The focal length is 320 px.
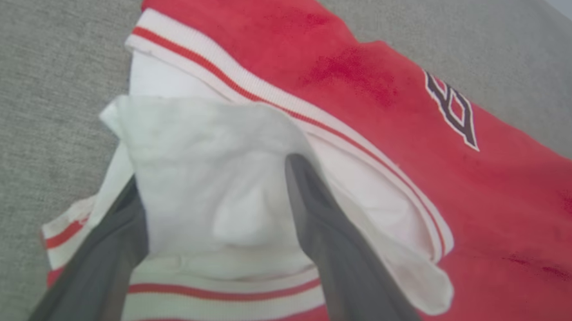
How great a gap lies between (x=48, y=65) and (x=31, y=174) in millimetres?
45

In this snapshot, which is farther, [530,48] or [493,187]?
[530,48]

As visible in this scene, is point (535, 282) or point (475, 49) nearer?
point (535, 282)

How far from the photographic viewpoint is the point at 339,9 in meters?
0.203

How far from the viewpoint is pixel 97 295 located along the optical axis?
5.9 centimetres

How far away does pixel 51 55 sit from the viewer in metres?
0.114

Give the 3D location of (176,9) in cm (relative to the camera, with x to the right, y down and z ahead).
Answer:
(-5.0, -7.0, 13.5)

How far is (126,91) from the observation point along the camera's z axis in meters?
0.126

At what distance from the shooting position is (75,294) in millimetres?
57

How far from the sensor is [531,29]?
1.112ft

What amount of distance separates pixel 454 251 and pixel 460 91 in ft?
0.364

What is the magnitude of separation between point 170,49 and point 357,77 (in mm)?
103

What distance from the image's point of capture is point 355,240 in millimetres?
75

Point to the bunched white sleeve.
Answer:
(209,147)

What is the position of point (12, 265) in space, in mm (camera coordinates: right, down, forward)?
(-95, 38, 98)

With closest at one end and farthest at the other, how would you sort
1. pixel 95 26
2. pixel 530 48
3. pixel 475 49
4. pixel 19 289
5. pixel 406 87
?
pixel 19 289, pixel 95 26, pixel 406 87, pixel 475 49, pixel 530 48

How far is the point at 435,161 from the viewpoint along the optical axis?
202 millimetres

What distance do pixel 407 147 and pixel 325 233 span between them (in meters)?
0.132
